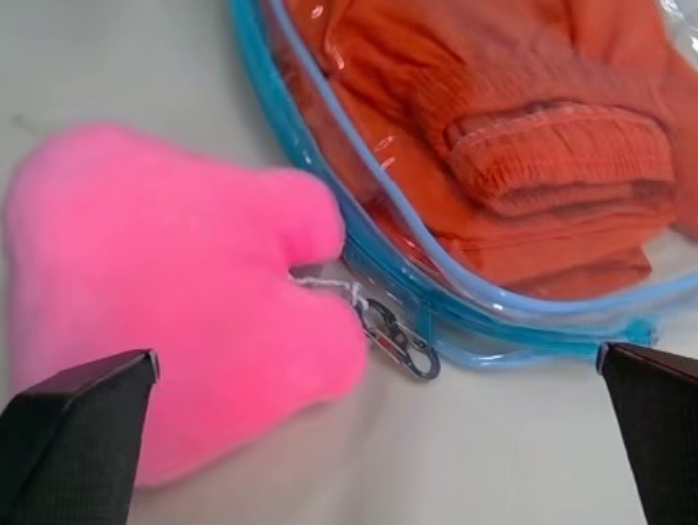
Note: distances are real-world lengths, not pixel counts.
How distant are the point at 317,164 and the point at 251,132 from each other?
44 millimetres

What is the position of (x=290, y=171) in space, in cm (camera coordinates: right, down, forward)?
(-1.8, -2.7, 19.8)

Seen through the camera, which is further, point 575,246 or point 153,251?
point 575,246

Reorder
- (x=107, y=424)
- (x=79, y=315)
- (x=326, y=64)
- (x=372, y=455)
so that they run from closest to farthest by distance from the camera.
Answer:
(x=107, y=424) → (x=79, y=315) → (x=372, y=455) → (x=326, y=64)

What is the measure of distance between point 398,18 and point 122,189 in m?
0.135

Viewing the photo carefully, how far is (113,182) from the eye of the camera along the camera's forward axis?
0.525 ft

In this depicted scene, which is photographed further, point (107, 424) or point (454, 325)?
point (454, 325)

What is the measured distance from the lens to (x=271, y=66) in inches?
9.20

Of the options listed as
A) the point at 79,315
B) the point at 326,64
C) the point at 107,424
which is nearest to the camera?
the point at 107,424

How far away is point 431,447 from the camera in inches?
7.55

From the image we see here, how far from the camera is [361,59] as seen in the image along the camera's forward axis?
236 mm

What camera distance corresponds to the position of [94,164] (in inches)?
6.31

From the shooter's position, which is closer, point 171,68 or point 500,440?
point 500,440

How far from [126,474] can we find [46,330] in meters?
0.069

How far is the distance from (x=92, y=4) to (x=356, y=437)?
205mm

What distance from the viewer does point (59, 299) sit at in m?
0.145

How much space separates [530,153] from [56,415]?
18.3cm

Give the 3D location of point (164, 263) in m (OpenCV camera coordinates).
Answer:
(-0.045, 0.000, 0.158)

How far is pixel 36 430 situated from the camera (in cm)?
6.8

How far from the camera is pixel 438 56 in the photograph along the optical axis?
0.239 metres

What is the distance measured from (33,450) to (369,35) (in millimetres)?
206

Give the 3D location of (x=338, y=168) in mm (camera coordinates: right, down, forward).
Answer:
(-3, -30, 210)

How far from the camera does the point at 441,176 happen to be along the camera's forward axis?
22.2cm
